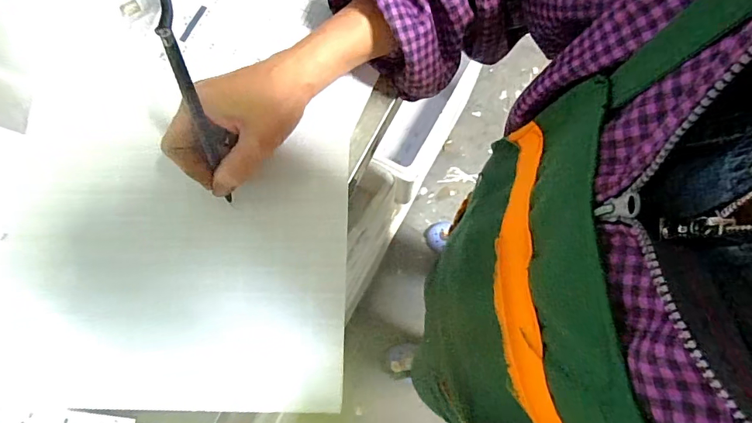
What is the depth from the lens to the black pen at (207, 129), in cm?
31.4
